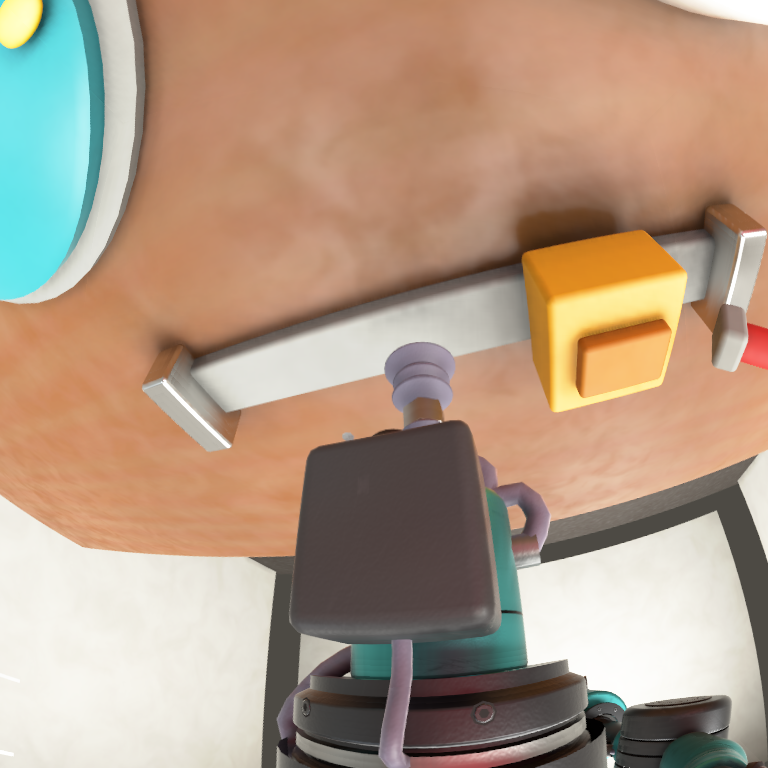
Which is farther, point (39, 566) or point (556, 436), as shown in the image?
point (39, 566)

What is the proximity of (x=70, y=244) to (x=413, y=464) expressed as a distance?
15.8cm

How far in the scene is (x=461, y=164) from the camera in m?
0.120

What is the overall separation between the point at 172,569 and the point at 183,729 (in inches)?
53.92

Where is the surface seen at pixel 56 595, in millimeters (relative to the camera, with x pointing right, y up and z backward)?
(-1960, -1266, -1470)

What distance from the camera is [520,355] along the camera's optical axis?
0.188m

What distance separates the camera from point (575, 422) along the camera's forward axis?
9.09 inches

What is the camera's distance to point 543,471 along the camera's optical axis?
27.7cm

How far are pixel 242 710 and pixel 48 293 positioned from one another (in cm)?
400.0

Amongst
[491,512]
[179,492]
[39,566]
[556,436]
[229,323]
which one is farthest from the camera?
[39,566]

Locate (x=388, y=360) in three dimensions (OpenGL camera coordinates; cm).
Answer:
(0.2, 0.8, -13.1)

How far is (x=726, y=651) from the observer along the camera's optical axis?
214.7cm

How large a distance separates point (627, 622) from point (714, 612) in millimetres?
1056

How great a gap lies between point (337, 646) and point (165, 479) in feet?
15.110

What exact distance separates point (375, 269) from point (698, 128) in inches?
6.03

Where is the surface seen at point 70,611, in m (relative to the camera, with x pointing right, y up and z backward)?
(-1.919, -1.393, -1.515)

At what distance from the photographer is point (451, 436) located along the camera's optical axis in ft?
0.208

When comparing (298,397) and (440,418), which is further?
(298,397)

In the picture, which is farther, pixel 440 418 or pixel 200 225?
pixel 200 225

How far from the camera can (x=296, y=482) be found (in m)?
0.285

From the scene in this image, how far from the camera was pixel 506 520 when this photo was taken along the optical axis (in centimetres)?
8.5

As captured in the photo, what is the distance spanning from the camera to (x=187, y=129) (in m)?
0.105

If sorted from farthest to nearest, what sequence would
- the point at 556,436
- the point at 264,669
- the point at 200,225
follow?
the point at 264,669 → the point at 556,436 → the point at 200,225
